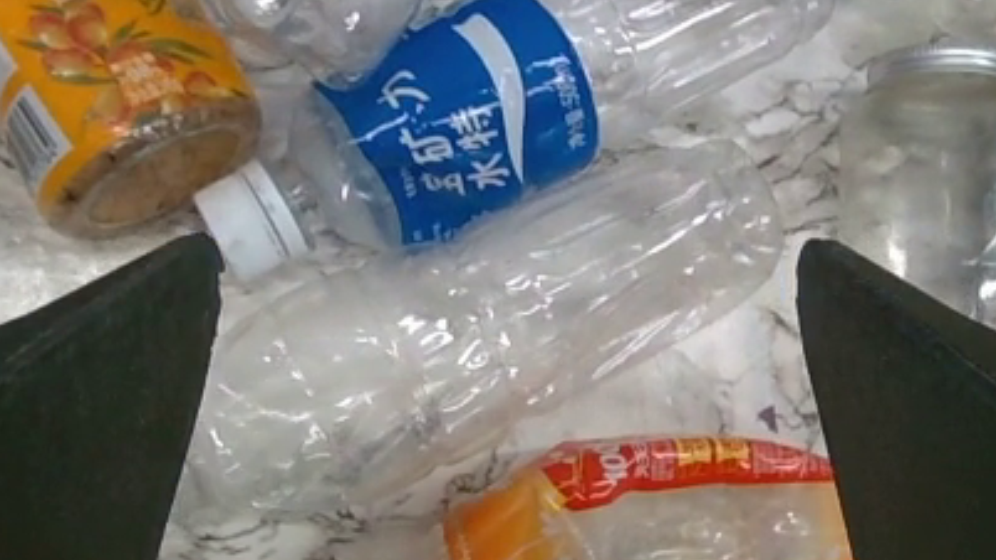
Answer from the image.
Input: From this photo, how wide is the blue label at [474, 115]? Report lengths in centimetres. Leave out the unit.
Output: 6.6
